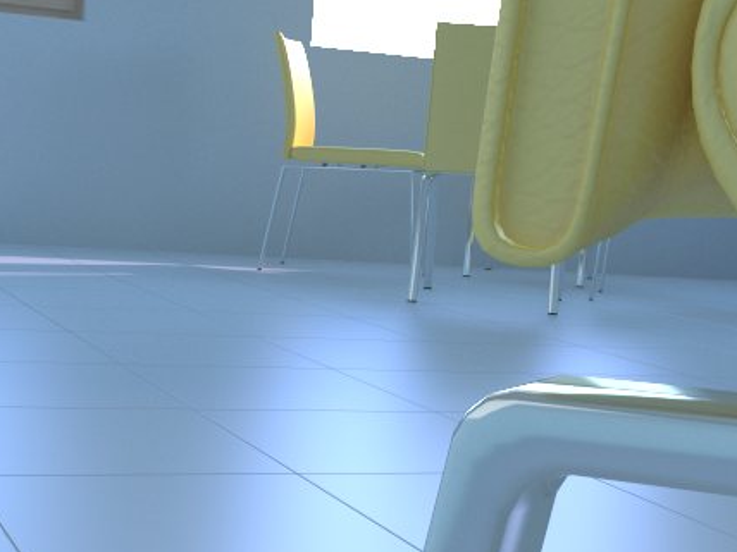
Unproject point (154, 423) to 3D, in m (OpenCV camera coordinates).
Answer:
(-0.26, 0.18, 1.87)

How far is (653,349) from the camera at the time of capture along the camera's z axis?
317 centimetres

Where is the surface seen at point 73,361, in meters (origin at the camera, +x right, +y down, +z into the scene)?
(-0.46, 0.13, 2.34)

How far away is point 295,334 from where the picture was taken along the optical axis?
294 centimetres

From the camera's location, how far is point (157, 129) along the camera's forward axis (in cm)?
491

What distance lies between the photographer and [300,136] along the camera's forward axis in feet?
15.2

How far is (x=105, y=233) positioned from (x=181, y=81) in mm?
548

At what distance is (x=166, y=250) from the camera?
4.97 meters

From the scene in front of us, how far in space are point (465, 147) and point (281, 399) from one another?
70.6 inches

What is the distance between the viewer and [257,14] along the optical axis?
501 cm

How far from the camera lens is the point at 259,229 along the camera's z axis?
5.09 m

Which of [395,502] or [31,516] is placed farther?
[395,502]

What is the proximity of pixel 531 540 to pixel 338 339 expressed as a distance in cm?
271

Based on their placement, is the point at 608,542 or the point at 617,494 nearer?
the point at 608,542

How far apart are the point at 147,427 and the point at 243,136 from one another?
326 cm

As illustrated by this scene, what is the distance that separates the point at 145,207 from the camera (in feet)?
16.1

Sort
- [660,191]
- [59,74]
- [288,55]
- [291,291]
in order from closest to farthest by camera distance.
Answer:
[660,191] < [291,291] < [288,55] < [59,74]

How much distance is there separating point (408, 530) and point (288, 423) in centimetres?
54

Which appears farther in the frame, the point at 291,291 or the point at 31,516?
the point at 291,291

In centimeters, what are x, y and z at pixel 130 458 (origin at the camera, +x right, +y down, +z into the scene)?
(-26, 20, 165)

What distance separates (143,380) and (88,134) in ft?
9.01

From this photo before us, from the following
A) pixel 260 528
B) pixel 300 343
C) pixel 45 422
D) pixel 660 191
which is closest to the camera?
pixel 660 191

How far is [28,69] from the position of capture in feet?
15.5
